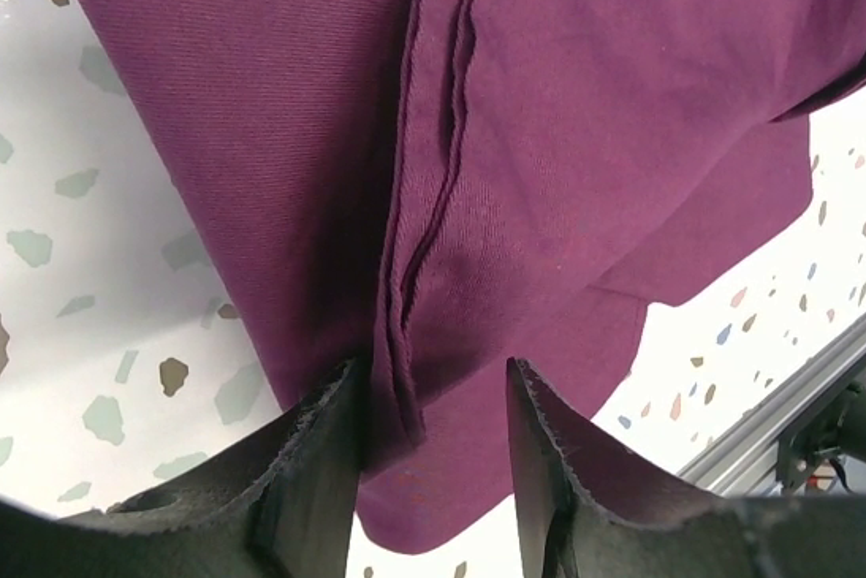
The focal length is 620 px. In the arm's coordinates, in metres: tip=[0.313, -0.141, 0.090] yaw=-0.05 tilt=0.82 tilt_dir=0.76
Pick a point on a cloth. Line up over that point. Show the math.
Cloth: pixel (467, 119)
Going straight down, the gripper lands at: (421, 354)
Error right in the image ≈ 0.015 m
Error up in the image ≈ 0.056 m
Image right, in the arm's axes = (cos(yaw), sin(yaw)) = (cos(-0.05), sin(-0.05)) = (0.999, -0.050)
Image up, in the arm's axes = (-sin(yaw), cos(yaw)) = (0.050, 0.999)
Move = error right × image right + error up × image up = 0.015 × (0.999, -0.050) + 0.056 × (0.050, 0.999) = (0.018, 0.055) m
New position = tip + move = (0.313, -0.141) + (0.018, 0.055) = (0.331, -0.086) m
Length of the move = √(0.018² + 0.055²) = 0.058 m
Already lined up (within 0.02 m)? 0.058 ≥ 0.02, so no
